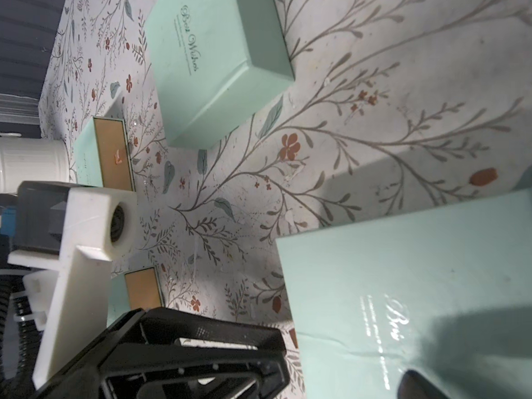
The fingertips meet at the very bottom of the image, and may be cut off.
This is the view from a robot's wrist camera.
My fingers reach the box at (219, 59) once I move 18 millimeters to the left, 85 millimeters up and 121 millimeters forward.
